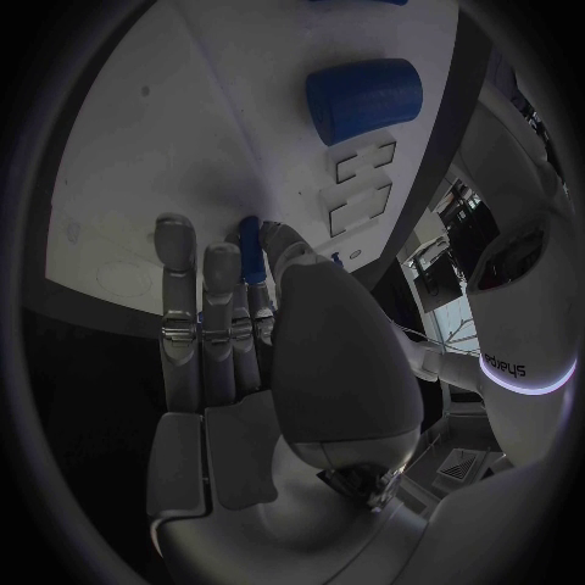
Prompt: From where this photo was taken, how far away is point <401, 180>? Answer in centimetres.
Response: 15.1 centimetres, roughly.

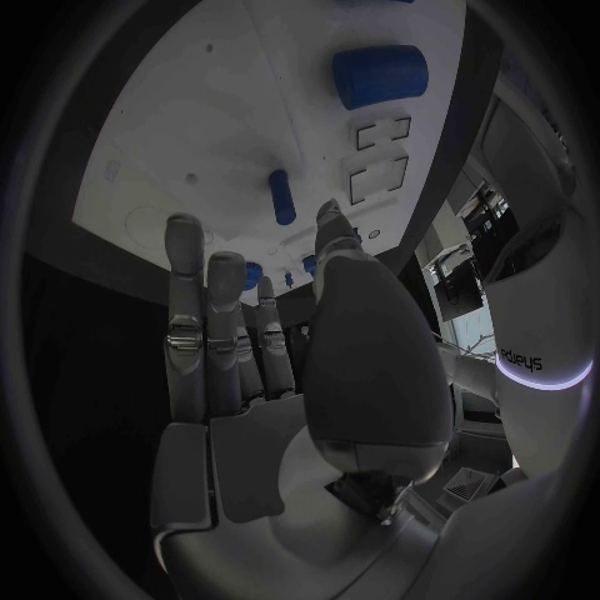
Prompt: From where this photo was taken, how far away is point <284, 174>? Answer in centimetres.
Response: 12.6 centimetres, roughly.

